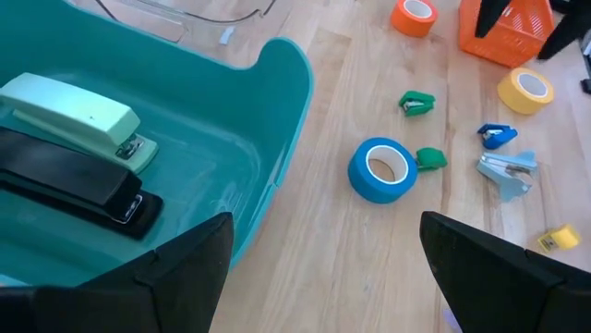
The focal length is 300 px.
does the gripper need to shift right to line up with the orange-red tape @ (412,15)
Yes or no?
Yes
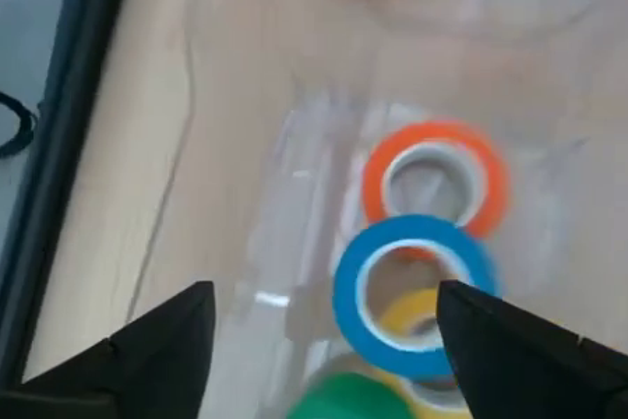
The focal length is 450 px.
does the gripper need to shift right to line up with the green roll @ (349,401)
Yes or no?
Yes
